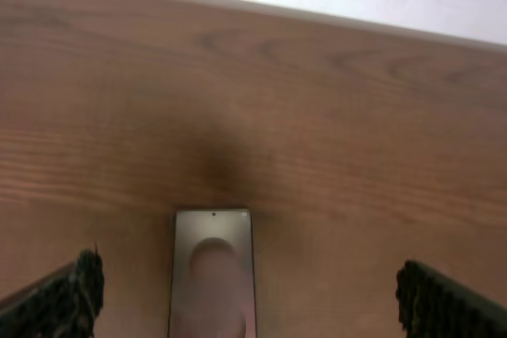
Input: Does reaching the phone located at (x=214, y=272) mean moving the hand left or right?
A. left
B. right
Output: A.
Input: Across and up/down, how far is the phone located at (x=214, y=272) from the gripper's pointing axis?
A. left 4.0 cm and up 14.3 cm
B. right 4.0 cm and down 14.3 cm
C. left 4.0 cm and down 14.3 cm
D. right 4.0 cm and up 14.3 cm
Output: C.
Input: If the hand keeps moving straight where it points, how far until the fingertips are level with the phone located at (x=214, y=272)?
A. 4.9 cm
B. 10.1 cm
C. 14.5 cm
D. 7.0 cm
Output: C.
